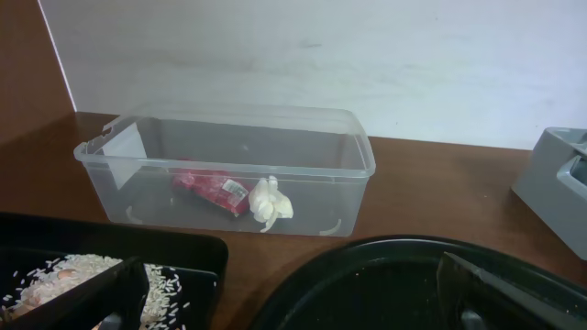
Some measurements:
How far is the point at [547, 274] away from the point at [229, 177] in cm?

~33.1 cm

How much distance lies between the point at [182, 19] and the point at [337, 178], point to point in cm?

~45.2 cm

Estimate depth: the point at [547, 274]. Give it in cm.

~29.5 cm

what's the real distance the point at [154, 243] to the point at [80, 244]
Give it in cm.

~8.2 cm

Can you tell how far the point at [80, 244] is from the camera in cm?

~30.4 cm

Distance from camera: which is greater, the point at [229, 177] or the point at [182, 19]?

The point at [182, 19]

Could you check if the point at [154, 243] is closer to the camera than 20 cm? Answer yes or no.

No

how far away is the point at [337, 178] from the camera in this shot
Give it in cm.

~28.9 cm

